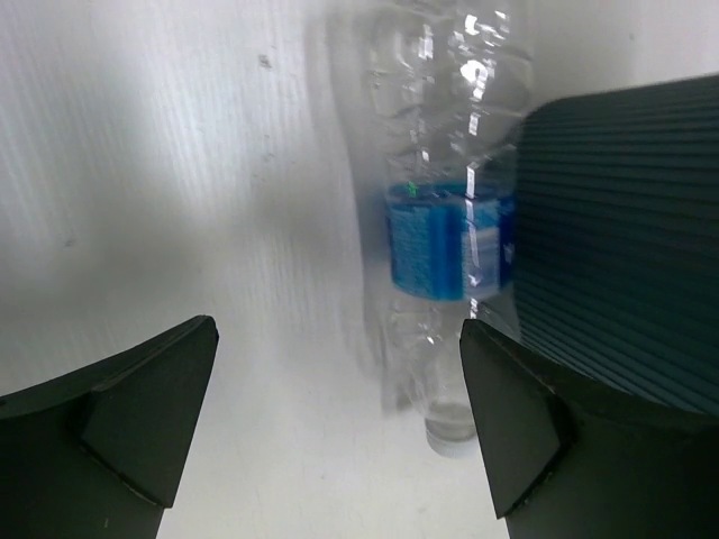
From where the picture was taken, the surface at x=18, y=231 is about 15.7 cm away.
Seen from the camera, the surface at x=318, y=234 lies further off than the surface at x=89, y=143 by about 5.3 cm.
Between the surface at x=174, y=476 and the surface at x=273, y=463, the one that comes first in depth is the surface at x=174, y=476.
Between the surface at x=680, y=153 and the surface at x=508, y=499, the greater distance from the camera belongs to the surface at x=680, y=153.
